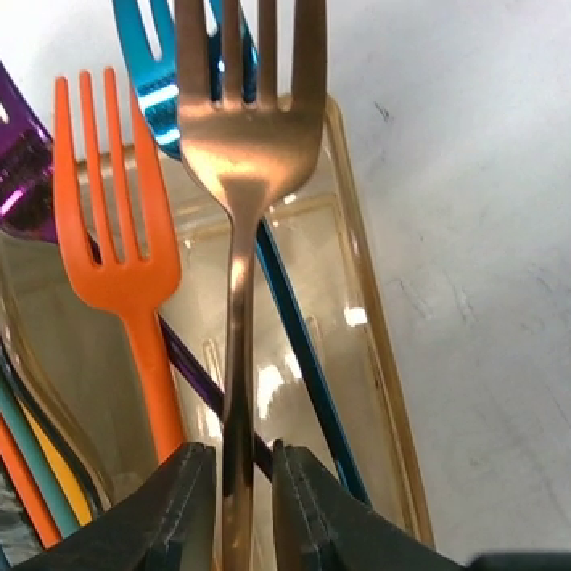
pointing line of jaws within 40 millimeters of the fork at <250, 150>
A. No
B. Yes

A

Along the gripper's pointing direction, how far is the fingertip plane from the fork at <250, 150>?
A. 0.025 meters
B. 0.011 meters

A

